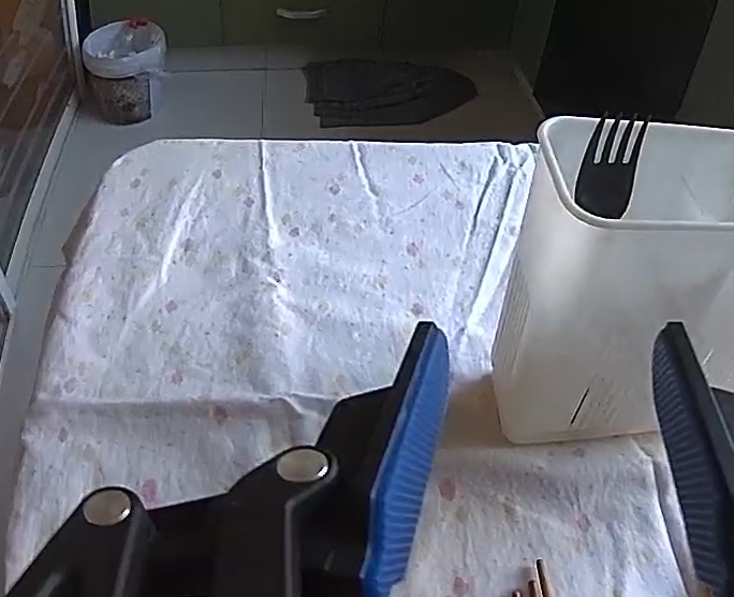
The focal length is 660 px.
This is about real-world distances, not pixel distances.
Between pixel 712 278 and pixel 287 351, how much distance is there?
22.5 cm

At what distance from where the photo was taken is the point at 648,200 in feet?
0.863

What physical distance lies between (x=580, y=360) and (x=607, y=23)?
1.286 meters

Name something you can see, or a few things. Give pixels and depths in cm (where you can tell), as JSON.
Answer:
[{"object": "cloth-covered table", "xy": [253, 294], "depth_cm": 39.0}, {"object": "white utensil holder", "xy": [683, 316]}]

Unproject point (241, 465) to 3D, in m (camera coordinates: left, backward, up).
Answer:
(0.064, -0.318, -0.083)

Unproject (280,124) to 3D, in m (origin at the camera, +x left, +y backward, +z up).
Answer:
(0.248, -1.764, 0.463)

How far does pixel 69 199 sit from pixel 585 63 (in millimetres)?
1307

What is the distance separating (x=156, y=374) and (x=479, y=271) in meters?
0.206

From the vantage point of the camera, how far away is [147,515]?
85 mm

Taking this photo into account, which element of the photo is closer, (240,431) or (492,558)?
(492,558)

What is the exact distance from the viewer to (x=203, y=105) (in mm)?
1797

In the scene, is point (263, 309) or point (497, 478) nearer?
point (497, 478)

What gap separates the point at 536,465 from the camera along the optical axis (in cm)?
31.7

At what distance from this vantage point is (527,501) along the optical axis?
30.8 cm

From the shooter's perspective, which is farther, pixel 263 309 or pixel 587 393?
pixel 263 309

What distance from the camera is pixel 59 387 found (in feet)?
1.098

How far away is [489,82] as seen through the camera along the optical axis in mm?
1943

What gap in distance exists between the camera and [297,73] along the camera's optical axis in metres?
1.937
